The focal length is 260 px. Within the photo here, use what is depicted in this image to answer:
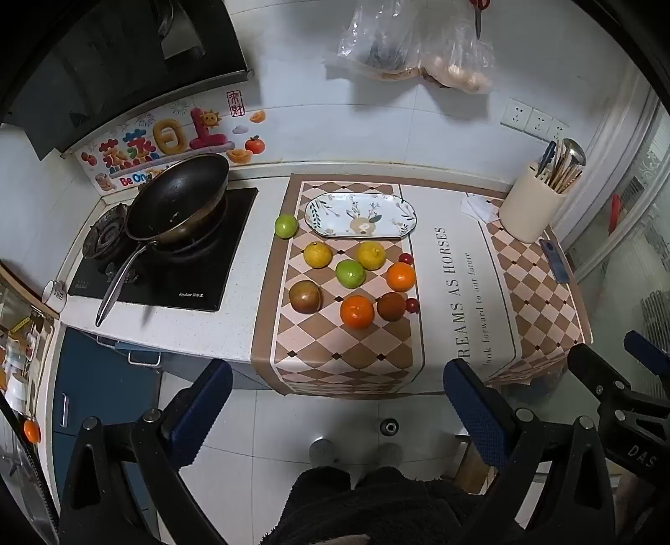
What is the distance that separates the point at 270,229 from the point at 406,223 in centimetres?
34.5

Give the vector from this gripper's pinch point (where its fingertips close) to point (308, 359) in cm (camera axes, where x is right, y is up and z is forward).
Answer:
(-5.4, -10.6, 33.8)

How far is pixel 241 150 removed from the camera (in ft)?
2.208

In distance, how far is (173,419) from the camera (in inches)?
2.65

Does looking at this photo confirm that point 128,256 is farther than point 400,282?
Yes

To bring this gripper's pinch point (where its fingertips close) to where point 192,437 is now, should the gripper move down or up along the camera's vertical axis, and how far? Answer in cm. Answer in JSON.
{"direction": "down", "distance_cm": 2.2}

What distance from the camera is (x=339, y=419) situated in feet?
3.554

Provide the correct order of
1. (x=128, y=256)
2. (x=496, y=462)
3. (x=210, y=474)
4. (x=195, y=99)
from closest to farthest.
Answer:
(x=496, y=462), (x=195, y=99), (x=128, y=256), (x=210, y=474)

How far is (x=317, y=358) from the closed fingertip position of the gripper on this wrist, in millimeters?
356

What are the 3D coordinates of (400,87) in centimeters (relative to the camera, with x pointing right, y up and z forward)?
(15.9, 49.6, 49.4)

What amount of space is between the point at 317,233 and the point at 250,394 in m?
0.949

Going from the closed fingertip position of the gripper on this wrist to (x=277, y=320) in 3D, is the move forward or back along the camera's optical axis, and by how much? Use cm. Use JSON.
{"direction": "forward", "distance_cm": 37.9}

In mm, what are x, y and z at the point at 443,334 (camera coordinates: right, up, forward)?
(217, -102, 487)

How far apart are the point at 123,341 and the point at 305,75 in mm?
811

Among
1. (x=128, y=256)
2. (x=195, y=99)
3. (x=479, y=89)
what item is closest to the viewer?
(x=479, y=89)

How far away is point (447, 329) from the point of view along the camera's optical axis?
0.494 m

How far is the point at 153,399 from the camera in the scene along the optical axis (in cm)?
103.1

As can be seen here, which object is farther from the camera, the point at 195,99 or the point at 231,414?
the point at 231,414

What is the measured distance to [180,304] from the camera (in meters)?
0.520

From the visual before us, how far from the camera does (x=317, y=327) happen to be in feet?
1.647

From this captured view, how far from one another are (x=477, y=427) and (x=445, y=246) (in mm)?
587

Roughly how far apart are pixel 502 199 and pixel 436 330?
1.866 feet

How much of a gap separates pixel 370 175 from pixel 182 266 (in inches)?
23.76

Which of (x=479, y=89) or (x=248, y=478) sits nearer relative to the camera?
(x=479, y=89)

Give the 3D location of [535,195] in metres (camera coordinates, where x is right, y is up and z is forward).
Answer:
(0.516, 0.231, 0.490)

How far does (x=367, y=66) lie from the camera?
372 mm

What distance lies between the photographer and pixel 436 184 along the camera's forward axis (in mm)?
730
